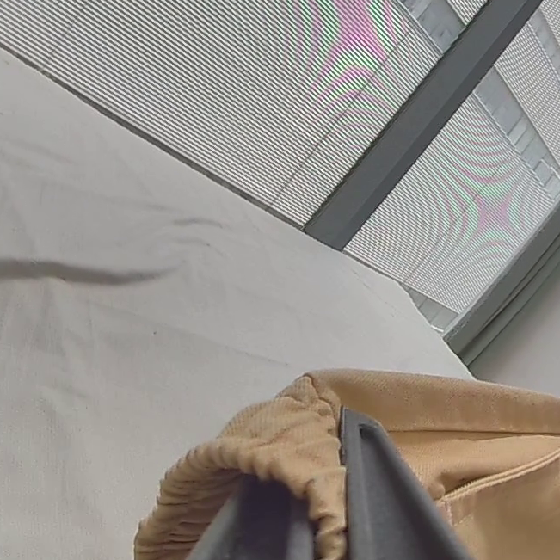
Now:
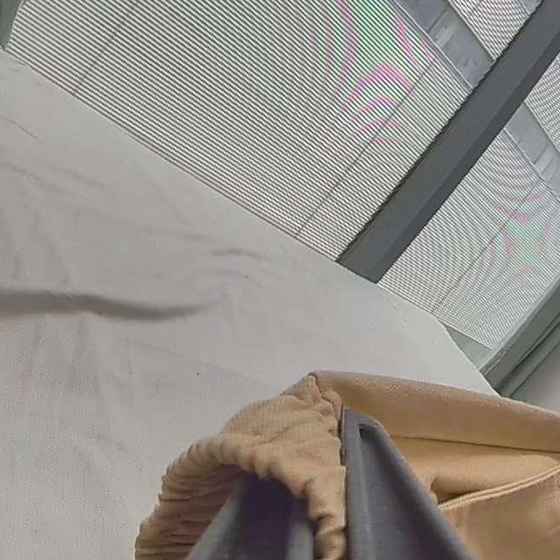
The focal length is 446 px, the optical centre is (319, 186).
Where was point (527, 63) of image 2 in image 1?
[495, 31]
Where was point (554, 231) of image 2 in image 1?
[522, 200]
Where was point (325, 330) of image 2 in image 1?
[286, 293]
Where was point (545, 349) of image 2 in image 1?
[512, 315]
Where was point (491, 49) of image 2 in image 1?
[464, 18]
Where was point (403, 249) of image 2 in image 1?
[369, 214]
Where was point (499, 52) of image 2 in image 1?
[469, 20]
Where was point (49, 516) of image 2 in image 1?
[15, 456]
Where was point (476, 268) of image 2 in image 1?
[444, 235]
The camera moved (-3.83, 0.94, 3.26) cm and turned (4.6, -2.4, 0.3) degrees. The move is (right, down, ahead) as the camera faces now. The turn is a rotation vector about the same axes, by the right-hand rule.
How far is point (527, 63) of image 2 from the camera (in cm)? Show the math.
Same point in image 1: (495, 31)
Lens distortion: too large to triangulate
Depth by eye ≈ 144.1 cm
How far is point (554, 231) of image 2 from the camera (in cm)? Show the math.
Same point in image 1: (522, 200)
Lens distortion: too large to triangulate
Depth by eye ≈ 183.7 cm
